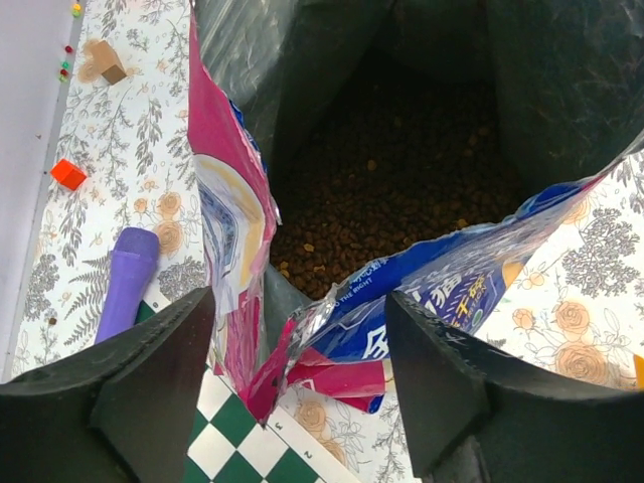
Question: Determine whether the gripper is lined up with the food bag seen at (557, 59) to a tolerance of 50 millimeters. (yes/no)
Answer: no

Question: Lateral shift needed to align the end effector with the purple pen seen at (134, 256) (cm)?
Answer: left: 17.4 centimeters

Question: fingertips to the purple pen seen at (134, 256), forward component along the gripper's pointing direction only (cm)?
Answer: ~19.8 centimeters

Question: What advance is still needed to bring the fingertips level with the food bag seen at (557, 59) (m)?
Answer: ~0.095 meters

